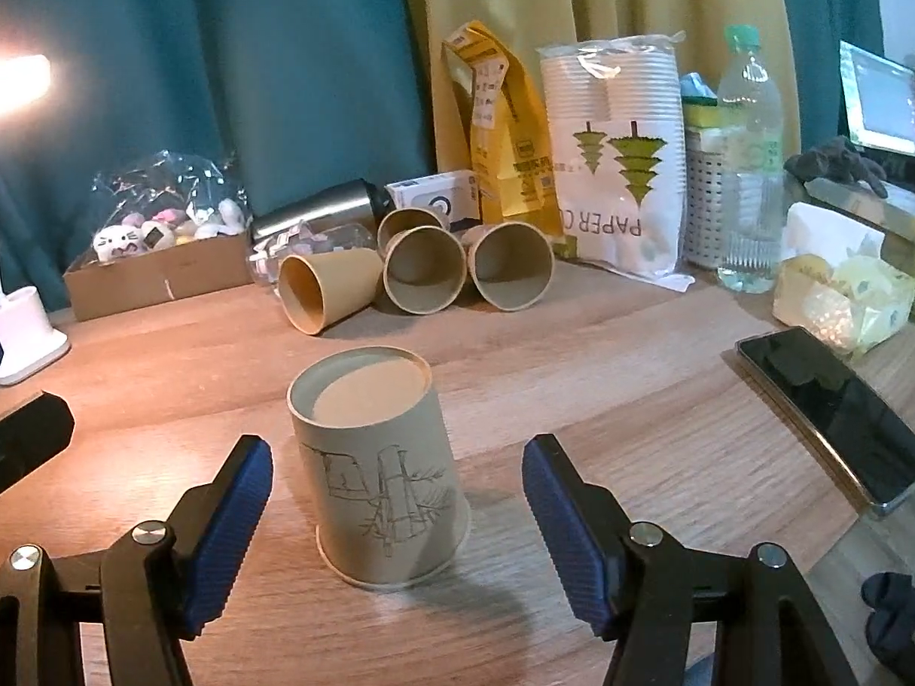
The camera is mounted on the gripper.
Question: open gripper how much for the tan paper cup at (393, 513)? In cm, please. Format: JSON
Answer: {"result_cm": 5.4}

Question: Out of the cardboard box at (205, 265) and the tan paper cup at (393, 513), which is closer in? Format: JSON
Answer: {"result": "tan paper cup"}

